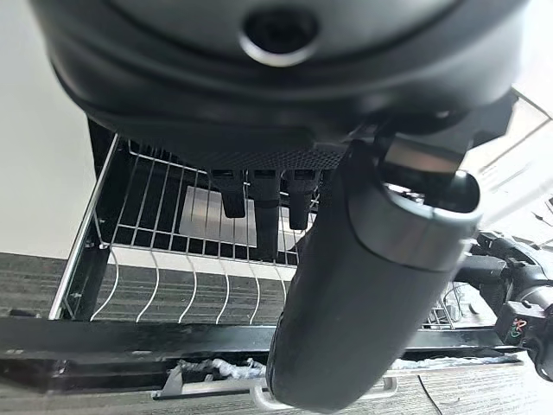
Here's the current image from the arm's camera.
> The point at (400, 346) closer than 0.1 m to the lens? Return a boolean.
true
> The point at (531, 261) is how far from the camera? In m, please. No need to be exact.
approx. 0.32 m
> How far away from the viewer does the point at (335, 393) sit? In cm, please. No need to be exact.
approx. 9 cm
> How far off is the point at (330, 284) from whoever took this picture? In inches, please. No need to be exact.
approx. 3 in
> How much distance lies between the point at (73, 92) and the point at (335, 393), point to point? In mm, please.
approx. 109 mm
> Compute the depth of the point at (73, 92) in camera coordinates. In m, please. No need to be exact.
approx. 0.05 m
